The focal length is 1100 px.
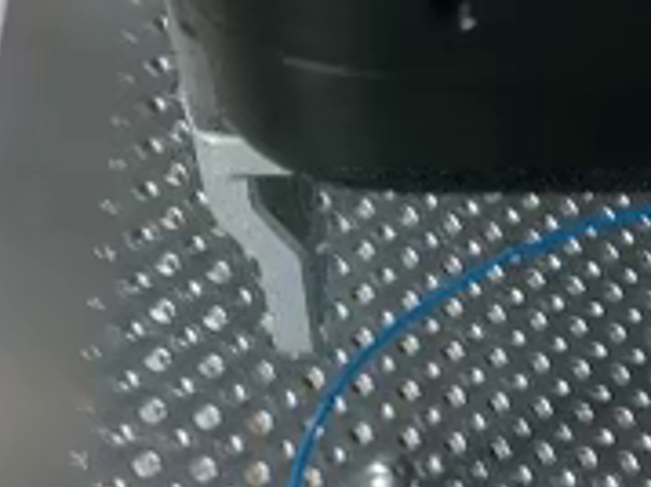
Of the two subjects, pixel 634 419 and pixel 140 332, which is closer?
pixel 140 332

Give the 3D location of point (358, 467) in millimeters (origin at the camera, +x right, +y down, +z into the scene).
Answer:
(13, 87, 425)

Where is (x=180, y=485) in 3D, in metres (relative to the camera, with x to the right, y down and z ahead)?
(-0.052, 0.088, 0.403)

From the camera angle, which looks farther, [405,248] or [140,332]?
[405,248]

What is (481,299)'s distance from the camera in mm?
474

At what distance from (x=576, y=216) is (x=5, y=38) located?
257 millimetres

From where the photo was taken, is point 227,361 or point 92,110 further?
point 92,110

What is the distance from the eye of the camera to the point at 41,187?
1.439 ft

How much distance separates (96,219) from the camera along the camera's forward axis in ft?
1.44

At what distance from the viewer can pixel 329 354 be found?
44.1 cm

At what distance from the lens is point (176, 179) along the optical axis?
1.502ft

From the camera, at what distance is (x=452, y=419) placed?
44.5 cm

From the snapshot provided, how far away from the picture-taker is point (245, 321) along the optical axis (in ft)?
1.43

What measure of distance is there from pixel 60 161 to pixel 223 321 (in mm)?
89

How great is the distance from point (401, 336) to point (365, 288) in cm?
2.5

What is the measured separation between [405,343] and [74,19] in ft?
0.63

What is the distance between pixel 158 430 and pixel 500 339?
0.15m

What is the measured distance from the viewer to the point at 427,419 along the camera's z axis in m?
0.45

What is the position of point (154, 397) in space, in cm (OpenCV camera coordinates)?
(-6.3, 5.7, 41.4)

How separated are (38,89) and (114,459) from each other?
0.15 meters

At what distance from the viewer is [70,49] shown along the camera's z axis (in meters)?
0.47
